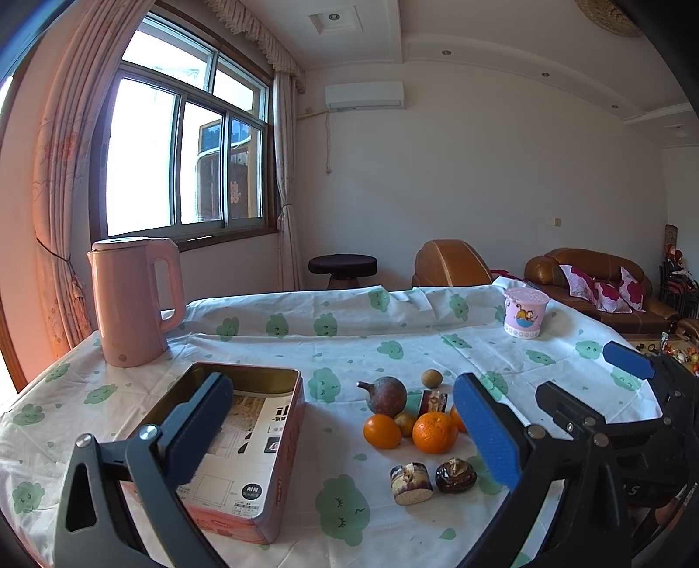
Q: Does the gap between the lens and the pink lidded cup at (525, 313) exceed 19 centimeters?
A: yes
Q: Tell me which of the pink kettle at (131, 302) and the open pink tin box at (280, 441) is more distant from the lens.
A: the pink kettle
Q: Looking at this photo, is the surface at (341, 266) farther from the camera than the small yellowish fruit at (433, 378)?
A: yes
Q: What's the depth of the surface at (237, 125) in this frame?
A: 174.2 centimeters
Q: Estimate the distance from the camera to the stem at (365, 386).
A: 28.1 centimeters
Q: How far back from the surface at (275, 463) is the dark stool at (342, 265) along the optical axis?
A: 196.5 centimeters
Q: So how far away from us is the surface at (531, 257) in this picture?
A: 225.5 centimeters
